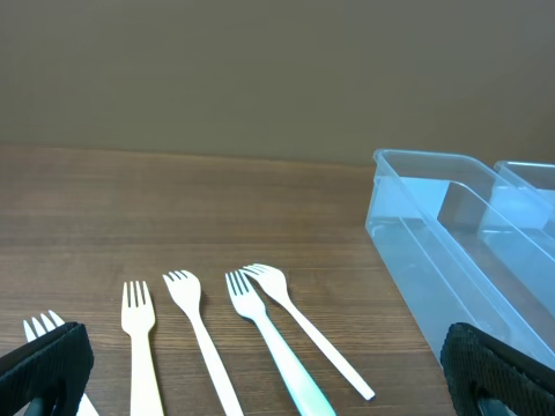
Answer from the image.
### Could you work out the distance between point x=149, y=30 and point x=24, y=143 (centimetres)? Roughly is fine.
27 cm

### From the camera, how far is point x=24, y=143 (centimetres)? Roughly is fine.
58 cm

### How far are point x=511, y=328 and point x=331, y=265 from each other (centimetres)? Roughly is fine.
20 cm

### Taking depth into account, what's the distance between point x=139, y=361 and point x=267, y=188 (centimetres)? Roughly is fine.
31 cm

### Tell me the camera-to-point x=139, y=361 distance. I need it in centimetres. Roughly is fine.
27 cm

